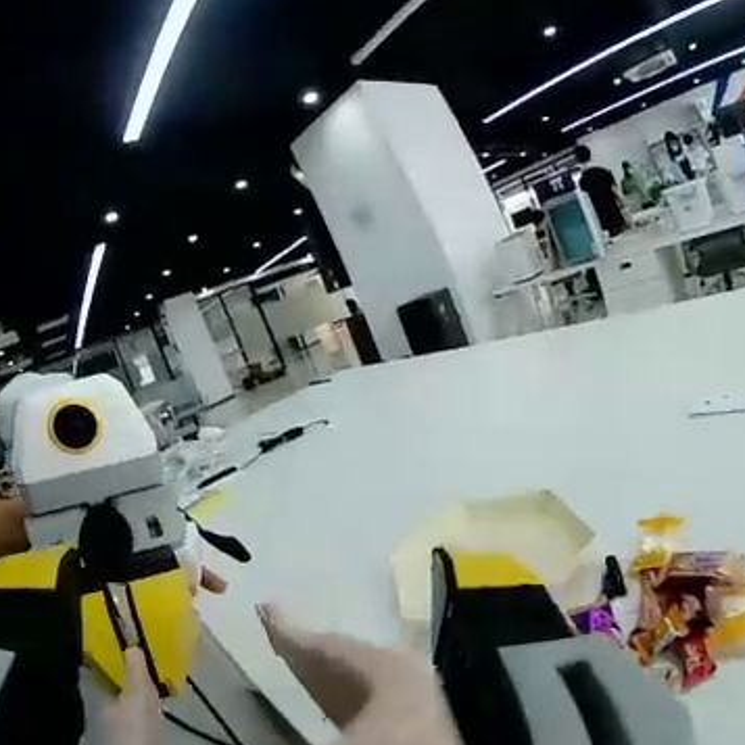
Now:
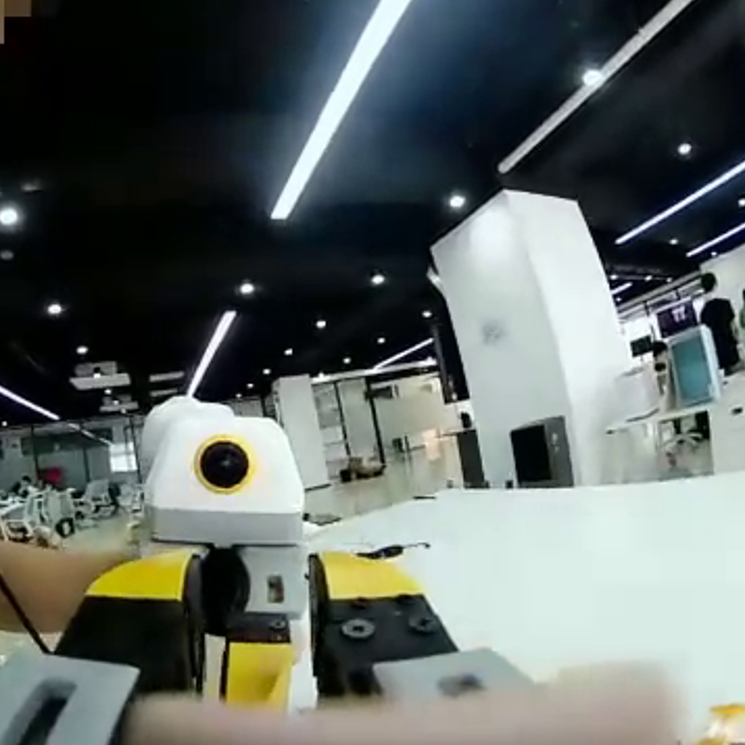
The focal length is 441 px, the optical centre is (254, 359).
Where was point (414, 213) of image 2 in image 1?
[268, 116]
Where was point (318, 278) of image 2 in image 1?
[181, 195]
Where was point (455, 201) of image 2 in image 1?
[309, 98]
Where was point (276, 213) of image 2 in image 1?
[127, 139]
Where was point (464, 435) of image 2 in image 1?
[353, 320]
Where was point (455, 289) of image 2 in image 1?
[321, 181]
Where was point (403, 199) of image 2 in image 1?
[256, 105]
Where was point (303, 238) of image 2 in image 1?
[159, 159]
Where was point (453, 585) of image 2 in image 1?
[358, 452]
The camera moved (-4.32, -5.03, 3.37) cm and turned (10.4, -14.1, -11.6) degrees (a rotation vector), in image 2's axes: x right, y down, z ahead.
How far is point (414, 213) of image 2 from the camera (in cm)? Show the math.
In image 1: (268, 116)
Lens distortion: too large to triangulate
Estimated depth ≈ 329.4 cm
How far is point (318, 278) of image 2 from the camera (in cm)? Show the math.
In image 1: (181, 195)
Lens distortion: too large to triangulate
Estimated depth ≈ 416.8 cm
